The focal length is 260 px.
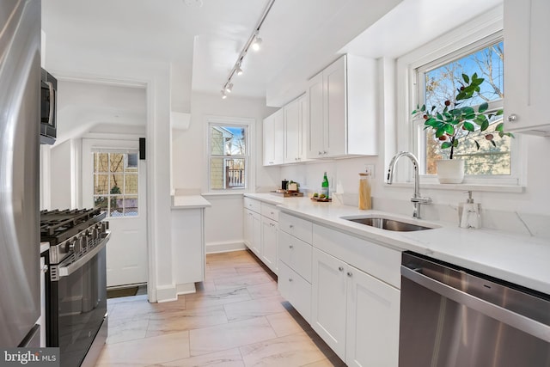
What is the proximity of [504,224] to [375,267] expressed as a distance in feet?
2.42

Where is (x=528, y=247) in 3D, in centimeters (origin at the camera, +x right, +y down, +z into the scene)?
(104, 26, 106)

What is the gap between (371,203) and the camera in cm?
228

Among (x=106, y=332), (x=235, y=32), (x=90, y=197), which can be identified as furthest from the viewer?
(x=90, y=197)

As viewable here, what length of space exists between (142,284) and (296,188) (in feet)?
8.62

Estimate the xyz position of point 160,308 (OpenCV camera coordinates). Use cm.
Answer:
(-106, 116, 240)

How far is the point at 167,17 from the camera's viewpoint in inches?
77.7

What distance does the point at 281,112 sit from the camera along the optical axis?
3.84 m

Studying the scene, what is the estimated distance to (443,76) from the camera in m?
1.89

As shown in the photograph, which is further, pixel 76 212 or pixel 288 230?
pixel 288 230

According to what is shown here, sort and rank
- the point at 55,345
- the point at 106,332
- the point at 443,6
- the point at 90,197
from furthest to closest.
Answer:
1. the point at 90,197
2. the point at 106,332
3. the point at 443,6
4. the point at 55,345

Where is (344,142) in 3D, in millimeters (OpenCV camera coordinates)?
(583, -348, 2182)

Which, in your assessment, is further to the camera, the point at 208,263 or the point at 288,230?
the point at 208,263

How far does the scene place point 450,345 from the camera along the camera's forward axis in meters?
0.97

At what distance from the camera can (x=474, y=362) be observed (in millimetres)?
895

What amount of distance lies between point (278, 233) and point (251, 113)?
8.68 ft

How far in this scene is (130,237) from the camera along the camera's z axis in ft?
12.1

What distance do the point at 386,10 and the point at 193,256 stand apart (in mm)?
2661

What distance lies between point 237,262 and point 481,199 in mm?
3018

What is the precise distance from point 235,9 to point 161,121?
1.20m

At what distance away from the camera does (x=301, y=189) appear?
3.89 meters

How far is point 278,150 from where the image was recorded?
3.93m

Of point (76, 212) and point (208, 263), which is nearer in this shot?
point (76, 212)
